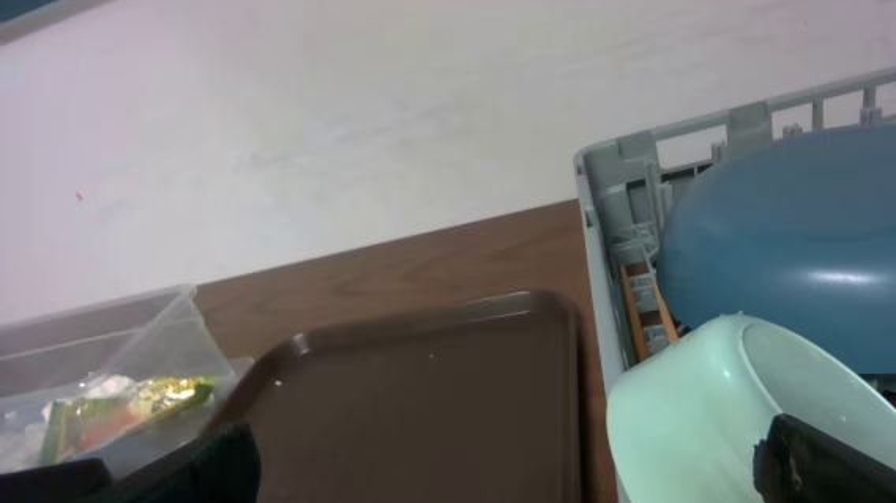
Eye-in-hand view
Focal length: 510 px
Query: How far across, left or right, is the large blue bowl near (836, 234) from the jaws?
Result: 15.4 cm to the right.
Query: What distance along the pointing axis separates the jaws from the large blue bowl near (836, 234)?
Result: Approx. 15.0 cm.
